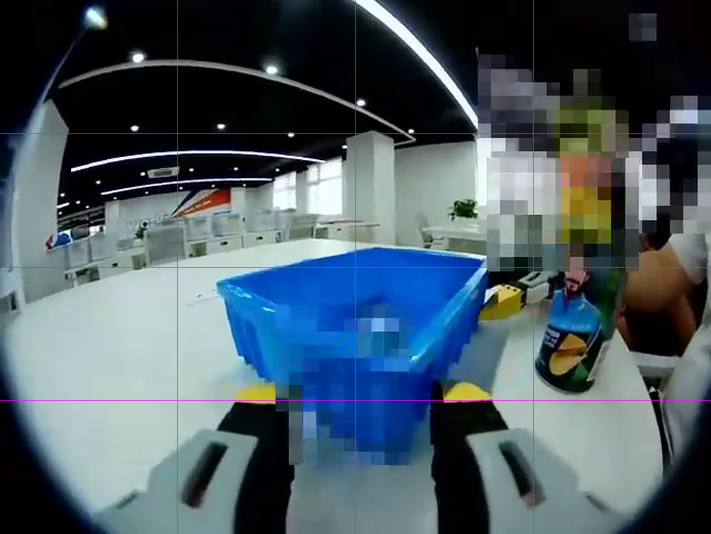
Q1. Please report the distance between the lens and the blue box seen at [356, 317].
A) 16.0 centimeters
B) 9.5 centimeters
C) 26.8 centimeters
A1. C

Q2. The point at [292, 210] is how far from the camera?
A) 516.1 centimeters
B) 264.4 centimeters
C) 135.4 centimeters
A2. B

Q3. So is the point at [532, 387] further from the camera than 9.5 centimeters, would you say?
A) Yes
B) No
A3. A

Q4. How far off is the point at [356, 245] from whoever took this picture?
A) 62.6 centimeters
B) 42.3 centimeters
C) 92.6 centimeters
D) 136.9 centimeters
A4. C

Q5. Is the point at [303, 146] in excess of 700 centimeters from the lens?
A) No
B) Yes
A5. A

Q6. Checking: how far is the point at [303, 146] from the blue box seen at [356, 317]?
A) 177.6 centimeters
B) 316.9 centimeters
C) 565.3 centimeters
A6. C

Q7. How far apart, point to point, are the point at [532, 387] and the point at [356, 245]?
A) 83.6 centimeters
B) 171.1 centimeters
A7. A

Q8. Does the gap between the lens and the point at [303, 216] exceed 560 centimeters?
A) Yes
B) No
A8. B

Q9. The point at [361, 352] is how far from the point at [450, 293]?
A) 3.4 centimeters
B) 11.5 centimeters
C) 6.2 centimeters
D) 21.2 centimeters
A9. D

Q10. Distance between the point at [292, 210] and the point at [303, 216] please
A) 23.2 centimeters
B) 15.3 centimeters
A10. B

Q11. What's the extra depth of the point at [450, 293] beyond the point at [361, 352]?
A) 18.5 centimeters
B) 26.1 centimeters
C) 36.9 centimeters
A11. A

